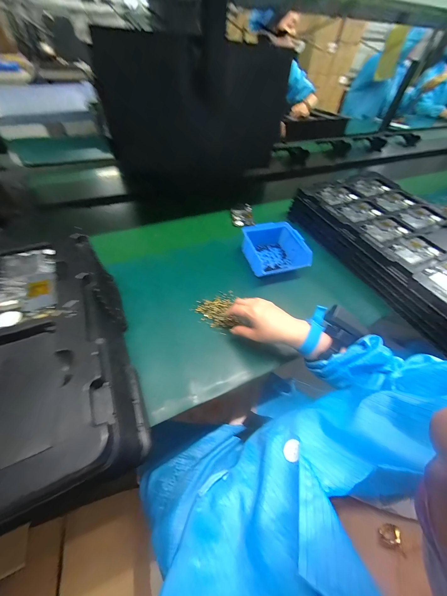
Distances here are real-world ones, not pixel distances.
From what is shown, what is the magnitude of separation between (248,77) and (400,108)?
1620mm

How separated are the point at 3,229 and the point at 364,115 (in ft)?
7.39

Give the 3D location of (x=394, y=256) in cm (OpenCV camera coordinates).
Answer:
(37.2, -9.2, 48.6)

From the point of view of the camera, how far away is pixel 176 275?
21.11 inches

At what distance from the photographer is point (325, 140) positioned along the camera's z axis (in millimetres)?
1165

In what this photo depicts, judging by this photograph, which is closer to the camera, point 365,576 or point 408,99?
point 365,576

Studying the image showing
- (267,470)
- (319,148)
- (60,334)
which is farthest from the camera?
(319,148)

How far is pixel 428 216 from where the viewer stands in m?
0.60

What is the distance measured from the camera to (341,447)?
21.4cm

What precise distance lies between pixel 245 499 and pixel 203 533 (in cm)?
4.3

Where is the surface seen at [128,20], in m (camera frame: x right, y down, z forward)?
(-0.232, -0.675, 0.542)

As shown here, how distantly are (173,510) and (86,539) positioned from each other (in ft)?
1.35

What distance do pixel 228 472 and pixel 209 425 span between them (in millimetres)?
283

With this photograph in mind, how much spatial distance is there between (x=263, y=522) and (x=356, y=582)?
66mm

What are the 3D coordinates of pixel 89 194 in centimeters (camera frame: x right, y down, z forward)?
(-54.4, -42.0, 90.1)

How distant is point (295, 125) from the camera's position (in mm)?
1134

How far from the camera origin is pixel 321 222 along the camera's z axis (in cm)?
58.4

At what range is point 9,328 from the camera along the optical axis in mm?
248

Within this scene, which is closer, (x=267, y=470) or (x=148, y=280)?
(x=267, y=470)

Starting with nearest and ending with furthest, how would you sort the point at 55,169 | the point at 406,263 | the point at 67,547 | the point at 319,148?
the point at 406,263, the point at 67,547, the point at 55,169, the point at 319,148

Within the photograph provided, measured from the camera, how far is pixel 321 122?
1.14m

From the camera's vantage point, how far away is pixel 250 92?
0.87m

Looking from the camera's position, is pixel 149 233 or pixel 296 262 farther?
pixel 149 233
